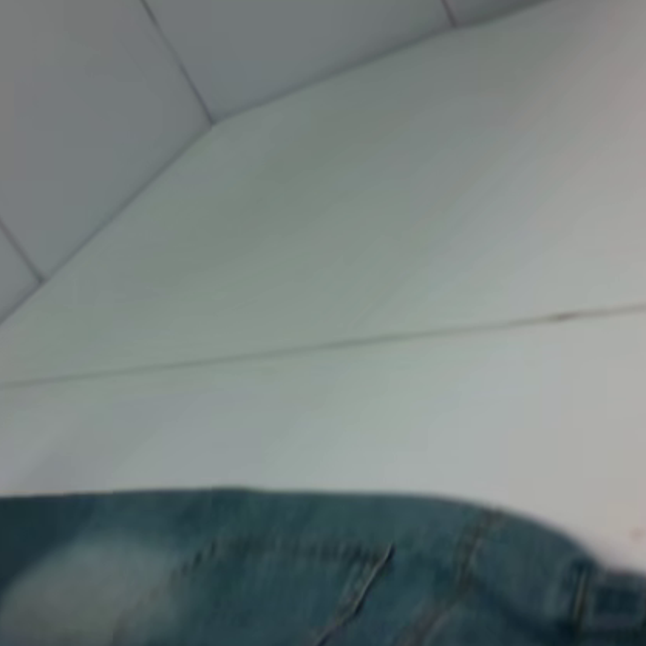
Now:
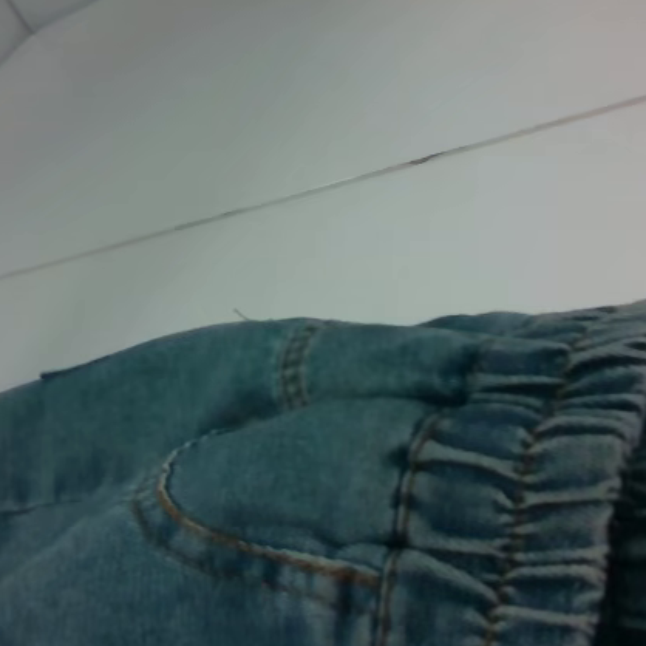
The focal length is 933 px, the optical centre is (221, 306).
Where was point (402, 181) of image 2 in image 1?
[545, 334]
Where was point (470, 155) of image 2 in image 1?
[608, 319]
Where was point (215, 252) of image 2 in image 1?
[373, 373]
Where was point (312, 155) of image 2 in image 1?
[466, 294]
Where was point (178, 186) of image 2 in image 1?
[343, 302]
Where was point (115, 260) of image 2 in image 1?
[283, 365]
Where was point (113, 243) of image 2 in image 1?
[282, 348]
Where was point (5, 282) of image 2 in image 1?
[185, 369]
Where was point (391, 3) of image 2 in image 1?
[550, 152]
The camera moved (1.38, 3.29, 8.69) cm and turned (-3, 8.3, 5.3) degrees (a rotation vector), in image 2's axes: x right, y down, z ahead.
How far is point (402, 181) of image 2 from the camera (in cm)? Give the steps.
Same point in image 1: (545, 334)
Lens distortion: small
Corrected for the turn = (545, 334) rotated by (3, -8.3, -5.3) degrees = (399, 262)
Shift in y = 262 - 181 = 81 px
Pixels from centre = 262 - 306 = -44 px
Depth = (focal length × move down - pixels from centre × move ahead) / shift = (933 × 3.29 - (-44) × 8.69) / 81 = (3069.57 - (-382.36)) / 81 = 3451.93 / 81 = 42.6 cm
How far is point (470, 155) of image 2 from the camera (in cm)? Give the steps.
Same point in image 1: (608, 319)
Lens distortion: small
Corrected for the turn = (608, 319) rotated by (3, -8.3, -5.3) degrees = (456, 243)
Shift in y = 243 - 155 = 88 px
Pixels from centre = 243 - 306 = -63 px
Depth = (focal length × move down - pixels from centre × move ahead) / shift = (933 × 3.29 - (-63) × 8.69) / 88 = (3069.57 - (-547.47)) / 88 = 3617.04 / 88 = 41.1 cm
